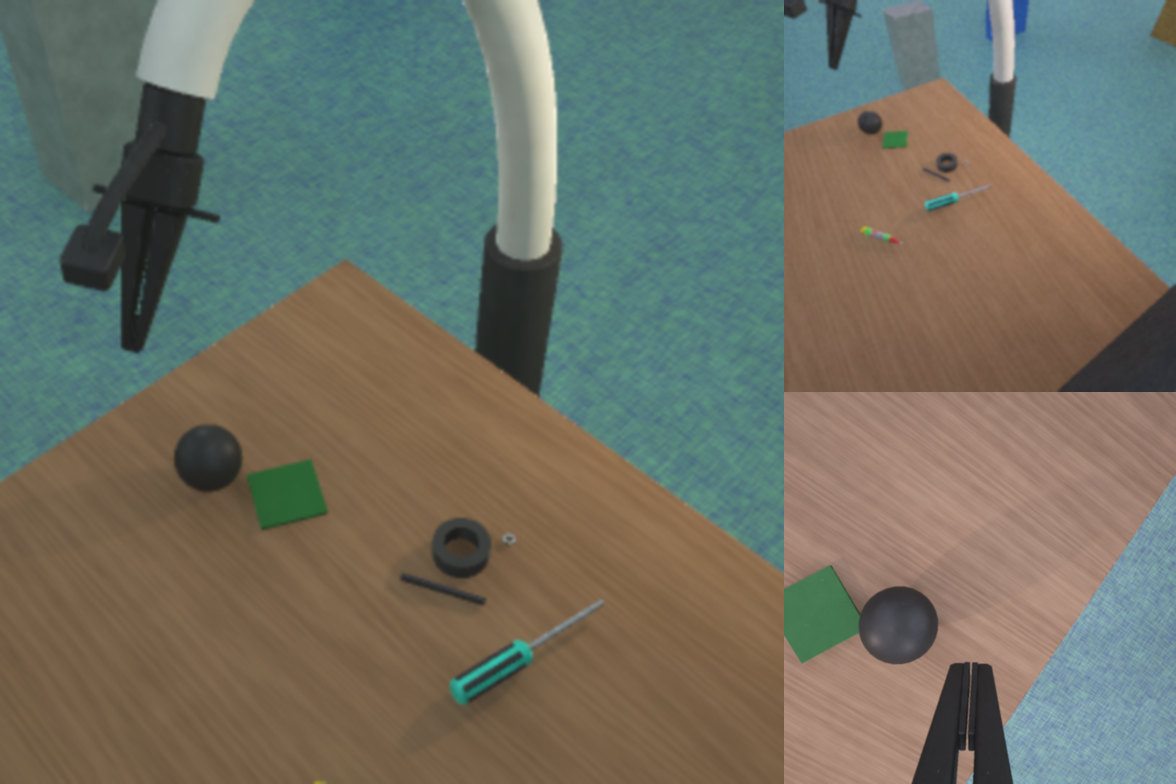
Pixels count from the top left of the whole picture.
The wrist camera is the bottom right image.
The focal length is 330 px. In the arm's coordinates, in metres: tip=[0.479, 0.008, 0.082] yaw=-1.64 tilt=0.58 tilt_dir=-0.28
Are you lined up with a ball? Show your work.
Ball: at (898, 625)
Spot straight below the gripper: (953, 610)
Gap right in the image ~ -0.043 m
Gap up in the image ~ -0.002 m
Image right, in the arm's axes = (cos(yaw), sin(yaw)) = (cos(-1.64), sin(-1.64)) = (-0.069, -0.998)
Image up, in the arm's axes = (-sin(yaw), cos(yaw)) = (0.998, -0.069)
Move = gap right * image right + gap up * image up = -0.043 * (-0.069, -0.998) + (-0.002) * (0.998, -0.069) = (0.001, 0.043) m
New position = tip + move = (0.479, 0.008) + (0.001, 0.043) = (0.480, 0.051) m
Length of the move = sqrt(0.001**2 + 0.043**2) = 0.043 m
Lined up (within 0.02 m)? 0.043 >= 0.02, so no
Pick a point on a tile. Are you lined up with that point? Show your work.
Tile: at (818, 614)
Spot straight below the gripper: (953, 610)
Gap right in the image ~ -0.120 m
Gap up in the image ~ -0.003 m
Image right, in the arm's axes = (cos(yaw), sin(yaw)) = (cos(-1.64), sin(-1.64)) = (-0.069, -0.998)
Image up, in the arm's axes = (-sin(yaw), cos(yaw)) = (0.998, -0.069)
Move = gap right * image right + gap up * image up = -0.120 * (-0.069, -0.998) + (-0.003) * (0.998, -0.069) = (0.005, 0.120) m
New position = tip + move = (0.479, 0.008) + (0.005, 0.120) = (0.484, 0.128) m
Length of the move = sqrt(0.005**2 + 0.120**2) = 0.120 m
Lined up (within 0.02 m)? 0.120 >= 0.02, so no
